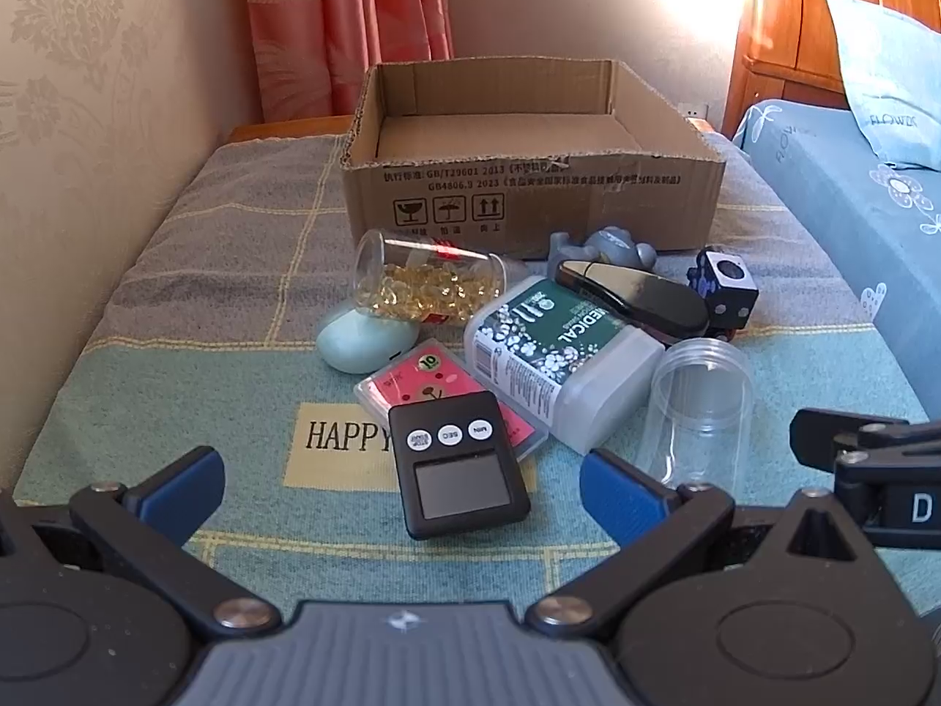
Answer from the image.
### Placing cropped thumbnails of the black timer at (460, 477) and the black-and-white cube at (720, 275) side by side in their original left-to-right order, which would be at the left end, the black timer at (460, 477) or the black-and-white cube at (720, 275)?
the black timer

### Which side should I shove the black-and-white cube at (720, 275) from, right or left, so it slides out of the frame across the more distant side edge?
right

